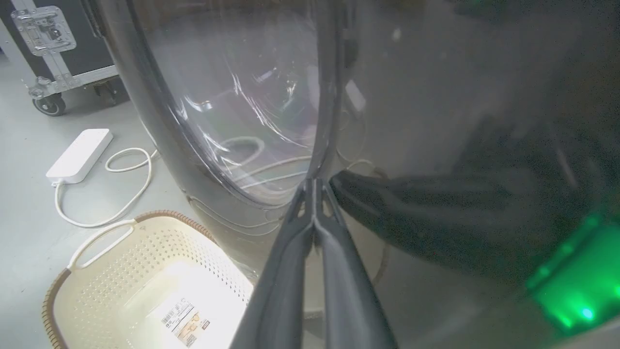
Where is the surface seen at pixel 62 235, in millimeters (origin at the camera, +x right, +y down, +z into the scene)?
(-614, 155, 561)

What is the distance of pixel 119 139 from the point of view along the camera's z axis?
0.835 meters

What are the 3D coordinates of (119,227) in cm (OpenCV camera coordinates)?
(-33.7, 9.6, 41.2)

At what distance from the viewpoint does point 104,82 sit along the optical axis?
0.882m

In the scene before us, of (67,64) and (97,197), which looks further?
(67,64)

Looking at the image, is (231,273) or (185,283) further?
(185,283)

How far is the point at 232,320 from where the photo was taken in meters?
0.459

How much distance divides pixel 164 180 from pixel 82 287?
376 mm

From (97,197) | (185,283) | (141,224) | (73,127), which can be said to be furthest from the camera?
(73,127)

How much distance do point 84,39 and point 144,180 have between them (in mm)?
547

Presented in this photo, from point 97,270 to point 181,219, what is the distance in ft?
0.538

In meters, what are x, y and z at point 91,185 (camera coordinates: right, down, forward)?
(-0.643, 0.037, 0.680)

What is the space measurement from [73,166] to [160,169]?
0.247 metres

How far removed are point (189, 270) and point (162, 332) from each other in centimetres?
12.2

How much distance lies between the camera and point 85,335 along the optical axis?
35.5 centimetres

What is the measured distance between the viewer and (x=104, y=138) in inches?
31.48

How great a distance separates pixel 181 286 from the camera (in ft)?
1.631

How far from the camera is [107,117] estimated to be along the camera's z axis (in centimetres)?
92.9

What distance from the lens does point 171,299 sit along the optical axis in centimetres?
47.7

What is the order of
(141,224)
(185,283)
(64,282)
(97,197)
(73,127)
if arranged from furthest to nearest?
1. (73,127)
2. (97,197)
3. (185,283)
4. (141,224)
5. (64,282)

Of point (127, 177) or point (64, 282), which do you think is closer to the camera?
point (64, 282)

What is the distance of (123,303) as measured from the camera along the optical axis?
1.503ft

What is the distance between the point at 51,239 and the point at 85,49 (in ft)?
2.124
